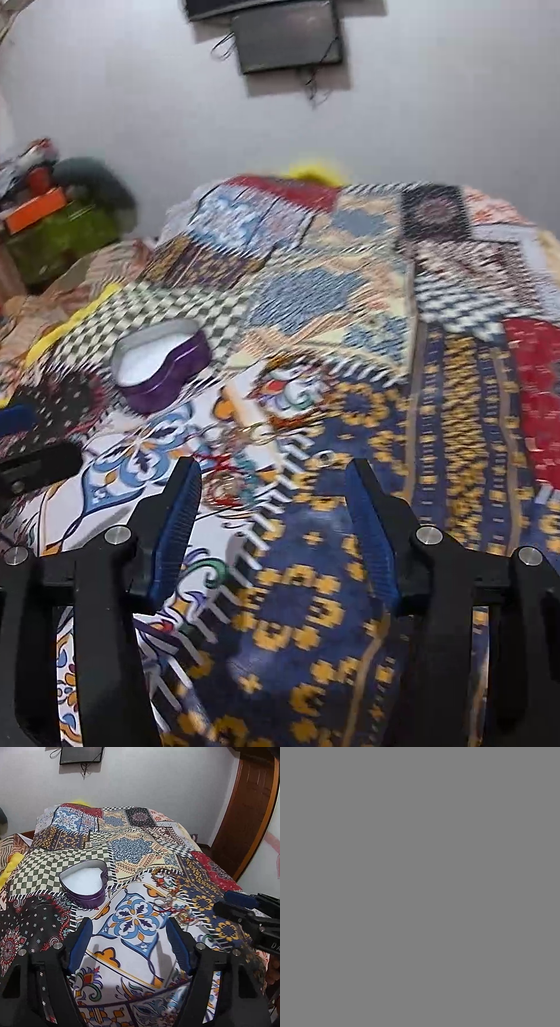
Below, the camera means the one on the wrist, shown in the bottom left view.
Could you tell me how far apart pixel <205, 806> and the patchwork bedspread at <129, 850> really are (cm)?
183 cm

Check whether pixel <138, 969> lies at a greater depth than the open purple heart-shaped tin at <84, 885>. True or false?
False

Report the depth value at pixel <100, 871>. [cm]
26 cm

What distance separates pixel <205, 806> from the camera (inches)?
58 in

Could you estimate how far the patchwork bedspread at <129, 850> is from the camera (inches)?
13 in

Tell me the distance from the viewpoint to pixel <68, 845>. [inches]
15 in

